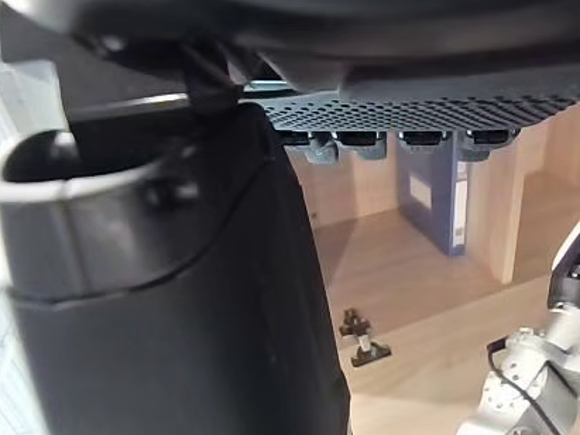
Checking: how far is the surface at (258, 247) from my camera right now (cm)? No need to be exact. 6
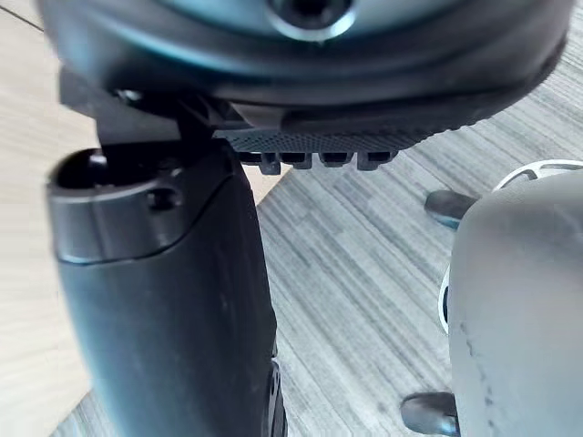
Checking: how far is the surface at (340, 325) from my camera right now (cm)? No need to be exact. 62
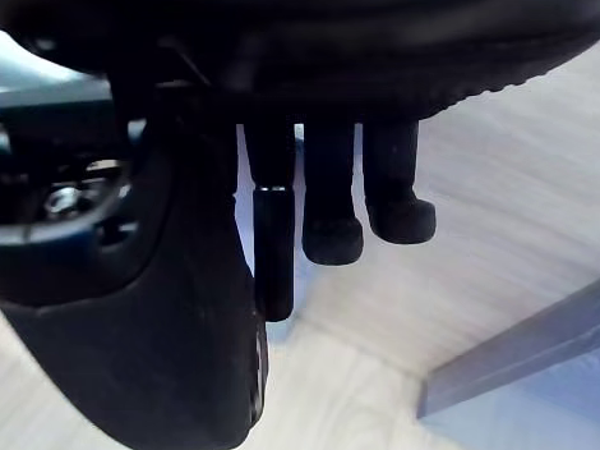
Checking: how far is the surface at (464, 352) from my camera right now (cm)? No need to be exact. 30
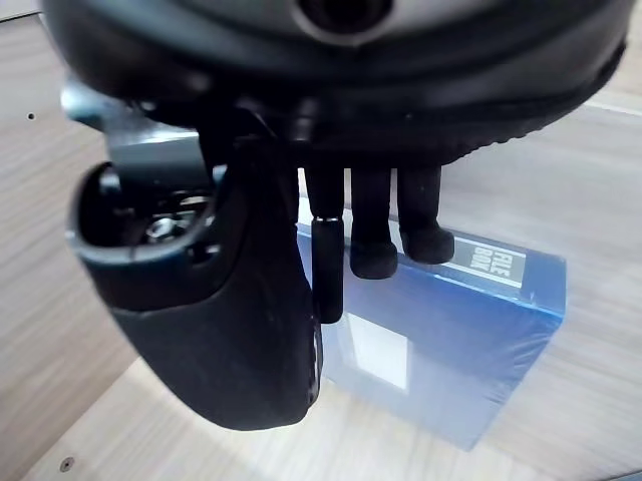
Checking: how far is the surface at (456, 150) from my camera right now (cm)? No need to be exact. 7
